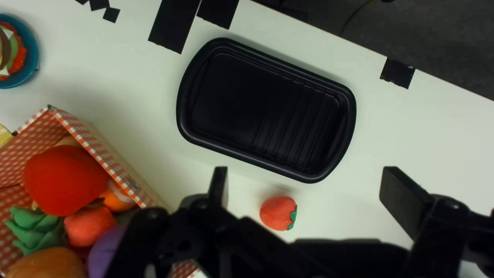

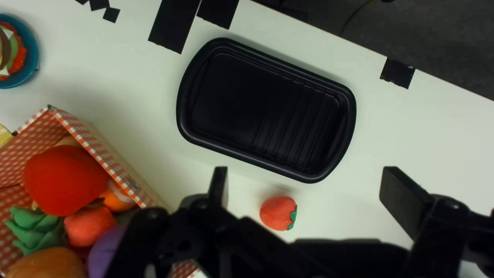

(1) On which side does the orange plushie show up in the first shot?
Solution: left
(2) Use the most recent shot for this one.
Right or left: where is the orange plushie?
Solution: left
